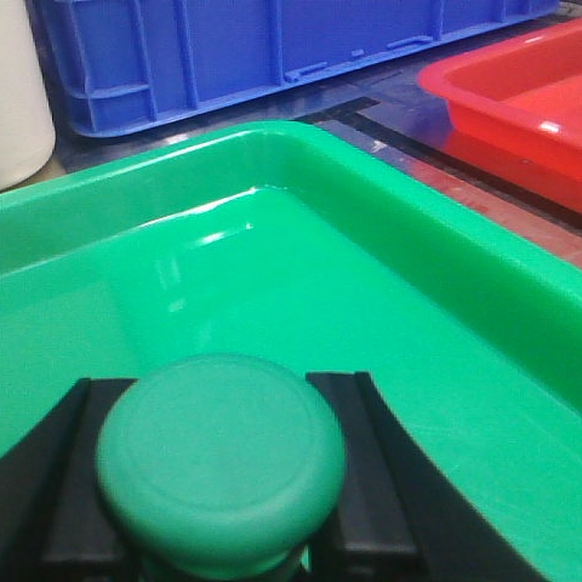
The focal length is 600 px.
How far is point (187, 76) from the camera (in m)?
0.382
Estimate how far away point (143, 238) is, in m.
0.290
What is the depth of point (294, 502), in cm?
8.0
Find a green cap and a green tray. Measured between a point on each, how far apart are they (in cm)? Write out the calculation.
Green cap: pixel (221, 457), depth ≈ 8.5 cm
Green tray: pixel (249, 254), depth ≈ 27.0 cm
Gap in the image plane ≈ 3.5 cm
Depth gap = 27.0 − 8.5 = 18.5 cm
Total distance = √(gap in the image plane² + depth gap²) = √(3.5² + 18.5²) = 18.8 cm
